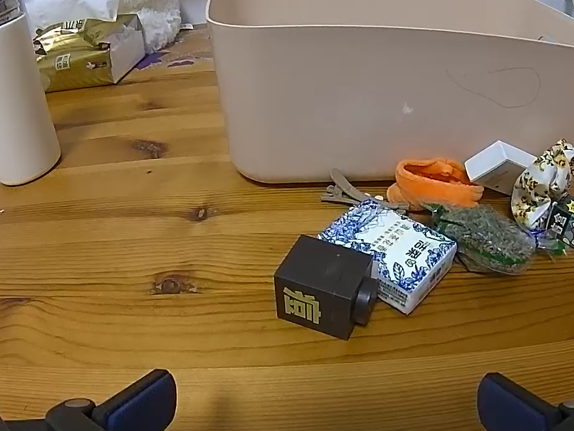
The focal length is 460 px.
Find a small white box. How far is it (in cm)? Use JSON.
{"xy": [498, 166], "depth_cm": 27.2}
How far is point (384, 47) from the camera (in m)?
0.23
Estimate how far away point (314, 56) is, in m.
0.24
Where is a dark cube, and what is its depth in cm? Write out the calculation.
Location: (326, 287)
Opposite edges: (276, 270), (374, 303)
Apparent size = √((374 − 276)² + (303 − 270)²) = 103 px
Physical size ≈ 4.8 cm
Depth = focal length × physical size / apparent size = 460 × 4.8 / 103 = 21.4 cm
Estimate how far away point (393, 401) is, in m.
0.20
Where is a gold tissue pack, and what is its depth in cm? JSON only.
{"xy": [75, 52], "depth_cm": 43.6}
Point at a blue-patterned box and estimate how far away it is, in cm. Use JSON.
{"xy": [412, 256], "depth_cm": 23.7}
